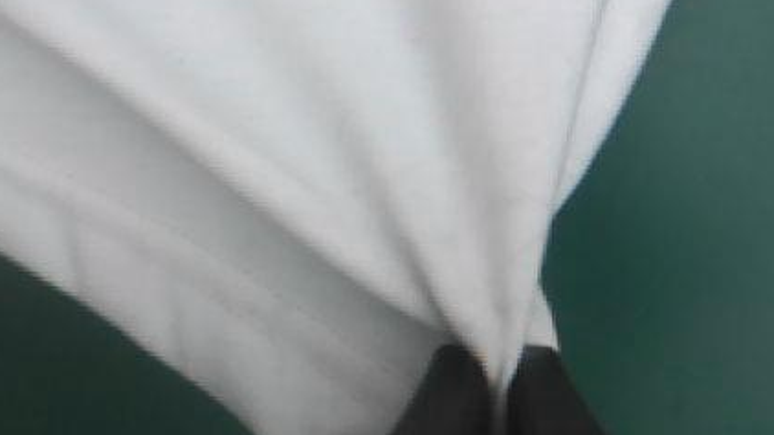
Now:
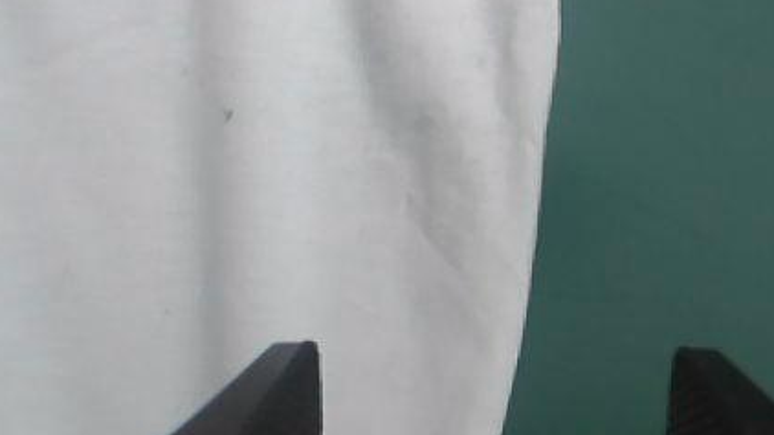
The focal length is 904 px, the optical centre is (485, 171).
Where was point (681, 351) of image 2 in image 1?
on the gripper
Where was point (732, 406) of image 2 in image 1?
on the gripper
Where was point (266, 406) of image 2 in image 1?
on the gripper
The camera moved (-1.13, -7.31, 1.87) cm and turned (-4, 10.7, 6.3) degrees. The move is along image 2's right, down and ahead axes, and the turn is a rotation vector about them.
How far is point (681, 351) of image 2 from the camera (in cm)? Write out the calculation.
In image 1: it moves with the camera, so can't triangulate
Depth ≈ 11.7 cm
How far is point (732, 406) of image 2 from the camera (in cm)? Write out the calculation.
In image 1: it moves with the camera, so can't triangulate
Depth ≈ 10.0 cm
